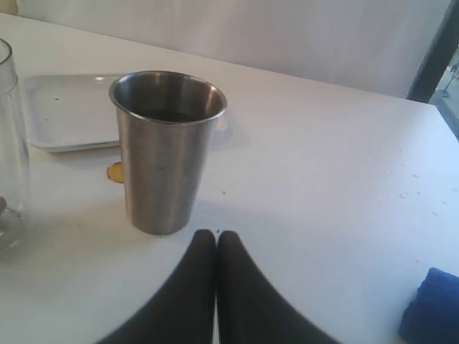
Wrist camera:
How far to the left or right of where the gripper is pointing is the blue cloth at (432, 315)? In the left-right direction, the blue cloth at (432, 315) is displaced from the claw by 0.159 meters to the right.
How far to the left or right of where the gripper is pointing is the white tray at (60, 115)? In the left-right direction, the white tray at (60, 115) is displaced from the claw by 0.190 meters to the left.
Am I supposed to move up or down in my camera frame to point at the blue cloth at (432, 315)? In the wrist camera frame, the gripper points at the blue cloth at (432, 315) by going down.
How far away from the viewer does the white tray at (60, 115) sit? The depth of the white tray at (60, 115) is 0.485 meters.
Project the fingertip-to-blue cloth at (432, 315) vector onto the approach axis: how long is it? The remaining forward travel before the fingers are even with the blue cloth at (432, 315) is 0.119 meters.
